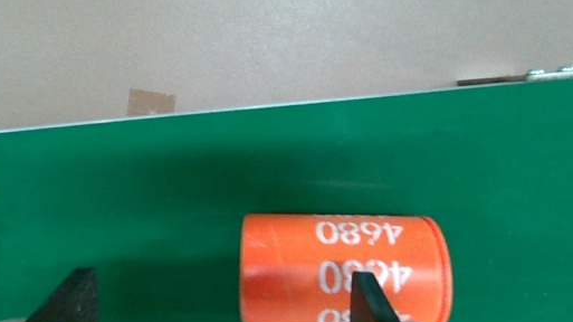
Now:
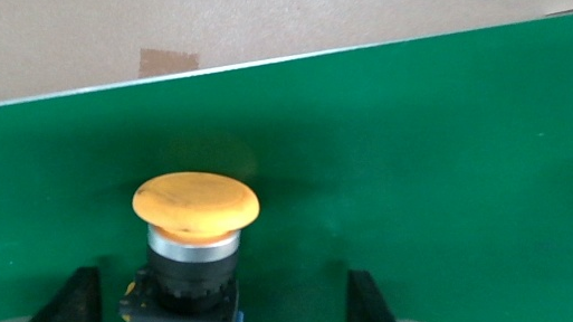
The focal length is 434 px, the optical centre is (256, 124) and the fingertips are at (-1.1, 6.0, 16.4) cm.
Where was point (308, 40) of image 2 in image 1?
[263, 90]
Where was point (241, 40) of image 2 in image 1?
[210, 86]
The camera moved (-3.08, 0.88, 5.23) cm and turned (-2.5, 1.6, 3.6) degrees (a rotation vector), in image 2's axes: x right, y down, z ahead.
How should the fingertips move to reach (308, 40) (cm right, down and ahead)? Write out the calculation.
Same point in image 1: (263, 90)
Lens distortion: small
Corrected for the turn = (263, 90) rotated by (2.5, -1.6, -3.6) degrees = (248, 71)
Disparity in x = 248 - 308 = -60 px
Pixels from centre = 248 - 256 = -8 px
Depth = (focal length * move right - pixels from centre * move ahead) / disparity = (434 * (-3.08) - (-8) * 5.23) / (-60) = (-1336.72 - (-41.84)) / (-60) = -1294.88 / (-60) = 21.6 cm
Right of the camera = (x - centre x) * depth / focal length = (308 - 256) * 21.6 / 434 = 2.6 cm
Down from the camera = (y - centre y) * depth / focal length = (40 - 124) * 21.6 / 434 = -4.2 cm
Offset = (right, down, depth) - fingertips = (2.6, -4.2, 21.6) - (-1.1, 6.0, 16.4) = (3.7, -10.2, 5.2) cm
Between the fingers? no
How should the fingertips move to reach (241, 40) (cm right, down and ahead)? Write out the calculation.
Same point in image 1: (210, 86)
Lens distortion: small
Corrected for the turn = (210, 86) rotated by (2.5, -1.6, -3.6) degrees = (195, 70)
Disparity in x = 195 - 241 = -46 px
Pixels from centre = 195 - 256 = -61 px
Depth = (focal length * move right - pixels from centre * move ahead) / disparity = (434 * (-3.08) - (-61) * 5.23) / (-46) = (-1336.72 - (-319.03)) / (-46) = -1017.69 / (-46) = 22.1 cm
Right of the camera = (x - centre x) * depth / focal length = (241 - 256) * 22.1 / 434 = -0.8 cm
Down from the camera = (y - centre y) * depth / focal length = (40 - 124) * 22.1 / 434 = -4.3 cm
Offset = (right, down, depth) - fingertips = (-0.8, -4.3, 22.1) - (-1.1, 6.0, 16.4) = (0.3, -10.3, 5.7) cm
Between the fingers? no
